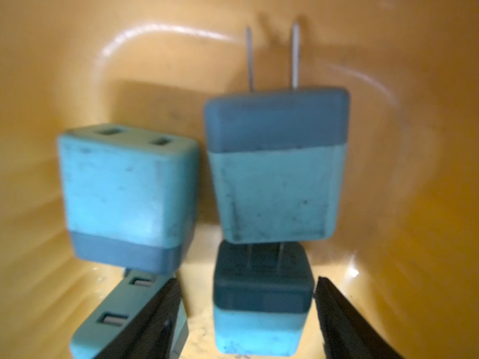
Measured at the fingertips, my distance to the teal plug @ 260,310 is 0.5 in.
